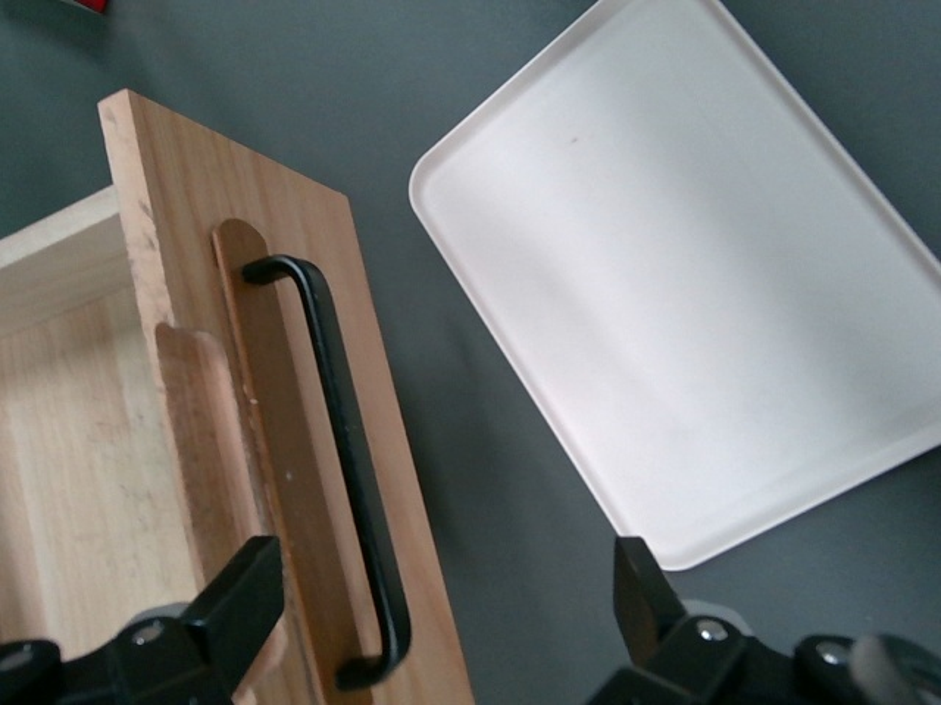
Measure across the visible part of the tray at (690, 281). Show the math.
True span ≈ 39.0 cm
Edge pixels: (553, 41), (838, 493)
Span in pixels = sqrt((838 - 553)^2 + (493 - 41)^2) = 534 px
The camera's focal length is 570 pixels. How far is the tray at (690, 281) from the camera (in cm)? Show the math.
Distance = focal length * true span / span in pixels = 570 * 39.0 / 534 = 41.6 cm
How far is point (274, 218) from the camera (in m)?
0.258
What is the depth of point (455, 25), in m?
0.475
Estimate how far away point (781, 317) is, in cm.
38.9
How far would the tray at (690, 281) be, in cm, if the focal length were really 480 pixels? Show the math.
Distance = focal length * true span / span in pixels = 480 * 39.0 / 534 = 35.1 cm
